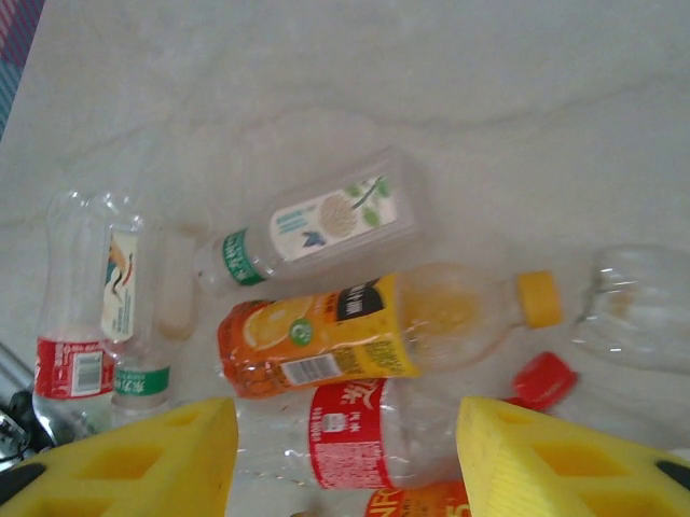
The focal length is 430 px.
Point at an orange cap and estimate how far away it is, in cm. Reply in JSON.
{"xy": [537, 291], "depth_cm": 21.9}
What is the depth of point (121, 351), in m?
0.306
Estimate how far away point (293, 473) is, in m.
0.256
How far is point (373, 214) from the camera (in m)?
0.234
